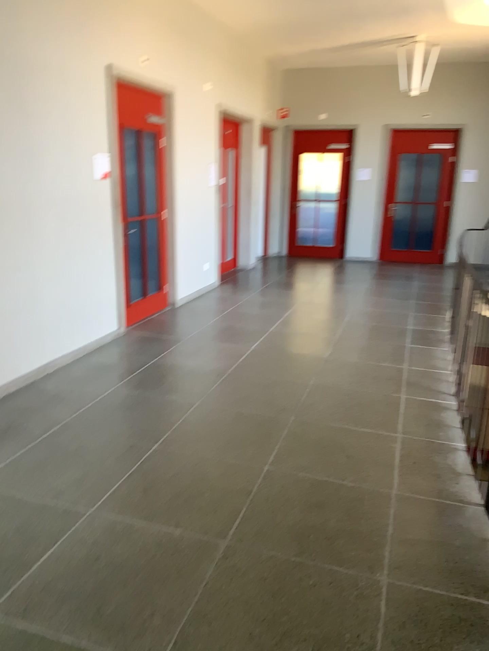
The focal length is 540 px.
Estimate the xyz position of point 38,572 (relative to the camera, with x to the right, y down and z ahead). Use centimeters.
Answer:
(-83, 102, 219)

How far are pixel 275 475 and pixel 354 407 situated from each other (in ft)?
3.58

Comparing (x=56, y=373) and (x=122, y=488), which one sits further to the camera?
(x=56, y=373)

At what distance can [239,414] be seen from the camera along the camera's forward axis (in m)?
3.67

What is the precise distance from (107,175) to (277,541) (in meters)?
3.54

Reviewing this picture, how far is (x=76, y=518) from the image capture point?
99.3 inches

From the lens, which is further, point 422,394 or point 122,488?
point 422,394

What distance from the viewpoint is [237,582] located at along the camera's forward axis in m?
2.17

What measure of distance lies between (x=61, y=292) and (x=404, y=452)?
2900 mm

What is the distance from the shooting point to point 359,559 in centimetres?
230

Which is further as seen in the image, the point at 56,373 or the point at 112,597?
the point at 56,373

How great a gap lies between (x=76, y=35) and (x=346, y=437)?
359cm

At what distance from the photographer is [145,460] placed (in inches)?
120

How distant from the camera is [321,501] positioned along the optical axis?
271 cm

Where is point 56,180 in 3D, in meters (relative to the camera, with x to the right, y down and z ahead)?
(-1.44, -1.06, 4.17)

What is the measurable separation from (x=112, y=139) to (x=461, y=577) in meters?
4.20

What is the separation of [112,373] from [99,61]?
8.43 ft

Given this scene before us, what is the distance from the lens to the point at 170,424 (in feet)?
11.5

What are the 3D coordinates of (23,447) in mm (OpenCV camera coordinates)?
(-1278, 750, 3148)

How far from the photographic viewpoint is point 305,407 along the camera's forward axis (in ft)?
12.5

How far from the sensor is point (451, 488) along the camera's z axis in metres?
2.83

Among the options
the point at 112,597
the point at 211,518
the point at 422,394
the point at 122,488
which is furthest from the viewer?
the point at 422,394

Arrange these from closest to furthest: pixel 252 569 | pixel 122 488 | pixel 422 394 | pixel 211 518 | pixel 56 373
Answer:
pixel 252 569 → pixel 211 518 → pixel 122 488 → pixel 422 394 → pixel 56 373
